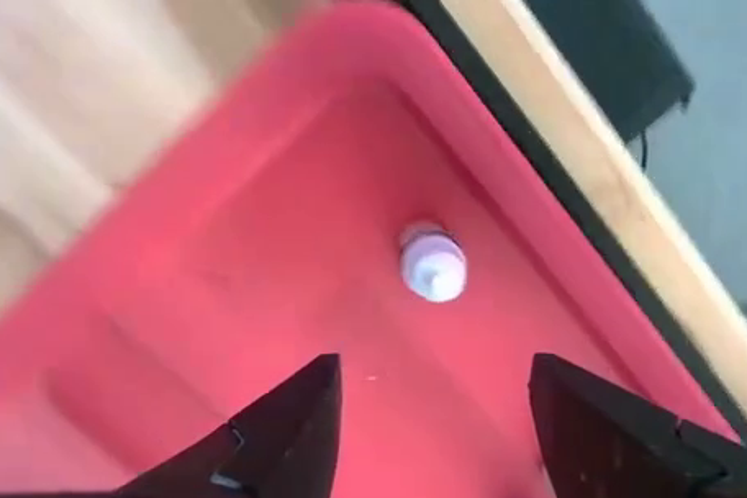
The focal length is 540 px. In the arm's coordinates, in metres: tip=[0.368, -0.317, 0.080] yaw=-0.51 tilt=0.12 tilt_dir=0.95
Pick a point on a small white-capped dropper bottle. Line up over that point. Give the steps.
Small white-capped dropper bottle: pixel (431, 264)
Spot straight below the gripper: (424, 289)
Offset right in the image ≈ 0.000 m
Offset up in the image ≈ 0.017 m
Image right, in the arm's axes = (cos(yaw), sin(yaw)) = (cos(-0.51), sin(-0.51)) = (0.873, -0.488)
Image up, in the arm's axes = (-sin(yaw), cos(yaw)) = (0.488, 0.873)
Move = offset right * image right + offset up * image up = 0.000 * (0.873, -0.488) + 0.017 * (0.488, 0.873) = (0.008, 0.015) m
New position = tip + move = (0.368, -0.317) + (0.008, 0.015) = (0.376, -0.302) m
Length of the move = sqrt(0.008^2 + 0.015^2) = 0.017 m
Lined up before moving (within 0.02 m)? 0.017 < 0.02, so yes
